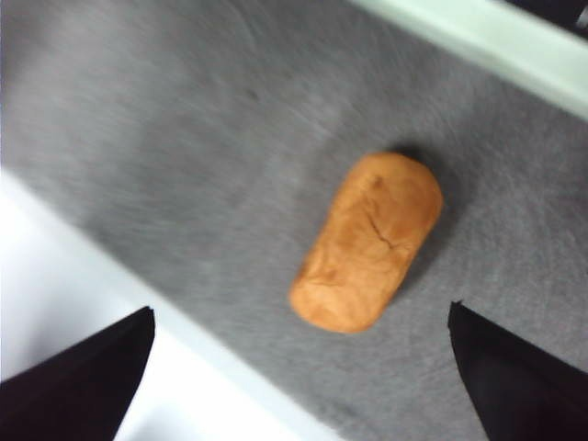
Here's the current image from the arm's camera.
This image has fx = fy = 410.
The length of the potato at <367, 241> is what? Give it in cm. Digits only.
8.9
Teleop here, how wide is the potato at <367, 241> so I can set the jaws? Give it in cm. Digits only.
4.3
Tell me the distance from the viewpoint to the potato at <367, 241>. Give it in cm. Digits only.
18.1
